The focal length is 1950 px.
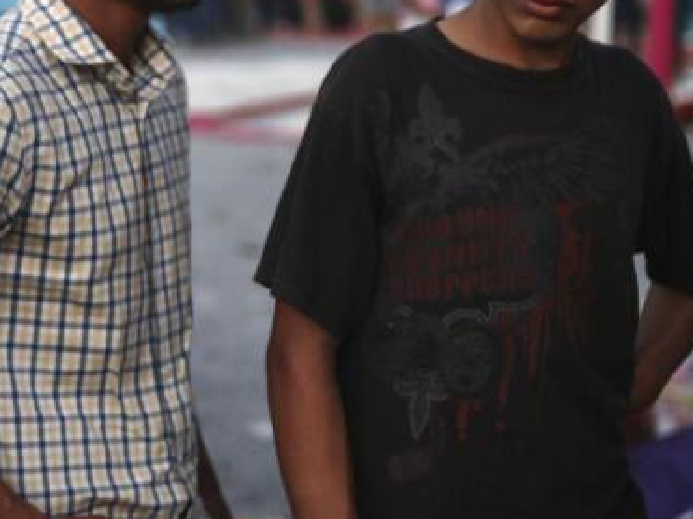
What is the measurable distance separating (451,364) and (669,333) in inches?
18.0

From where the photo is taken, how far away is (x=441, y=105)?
7.74 feet

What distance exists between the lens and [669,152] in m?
2.57

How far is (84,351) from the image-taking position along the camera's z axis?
2.36 metres

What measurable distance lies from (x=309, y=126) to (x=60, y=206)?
0.31 metres

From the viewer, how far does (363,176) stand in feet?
7.65

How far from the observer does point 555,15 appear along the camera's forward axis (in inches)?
92.6

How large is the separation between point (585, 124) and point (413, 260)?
28 cm

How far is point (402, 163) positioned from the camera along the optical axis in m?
2.34

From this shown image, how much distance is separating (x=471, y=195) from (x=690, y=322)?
493mm

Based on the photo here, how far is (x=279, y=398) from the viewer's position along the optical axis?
237cm

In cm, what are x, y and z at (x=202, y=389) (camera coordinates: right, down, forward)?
(-51, 46, 698)

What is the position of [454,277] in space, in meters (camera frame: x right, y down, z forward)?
(0.13, 0.02, 2.37)

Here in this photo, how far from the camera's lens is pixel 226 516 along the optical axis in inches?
109

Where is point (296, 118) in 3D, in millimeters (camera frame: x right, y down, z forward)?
(-399, -1113, 15449)

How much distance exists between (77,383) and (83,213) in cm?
21

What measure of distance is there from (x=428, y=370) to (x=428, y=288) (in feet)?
0.33

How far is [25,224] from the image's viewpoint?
2307 millimetres
